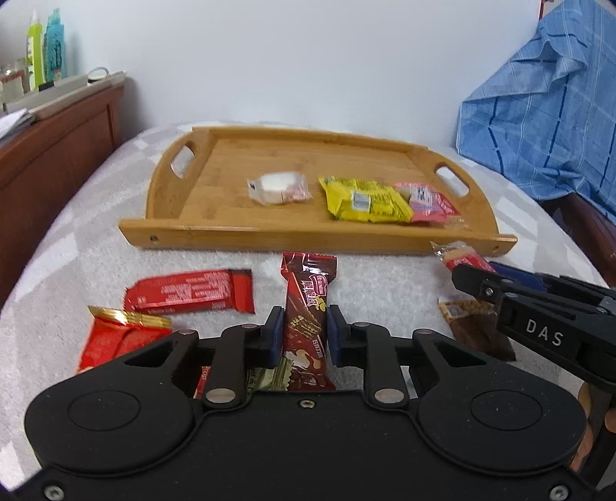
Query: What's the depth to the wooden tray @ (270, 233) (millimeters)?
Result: 218 millimeters
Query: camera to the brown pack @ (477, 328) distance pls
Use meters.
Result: 0.186 meters
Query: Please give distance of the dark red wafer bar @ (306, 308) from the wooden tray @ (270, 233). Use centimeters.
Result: 8.2 centimeters
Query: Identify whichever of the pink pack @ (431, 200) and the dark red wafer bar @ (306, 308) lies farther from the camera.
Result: The pink pack
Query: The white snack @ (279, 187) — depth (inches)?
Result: 10.6 inches
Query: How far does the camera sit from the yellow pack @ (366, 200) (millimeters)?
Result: 261 millimeters
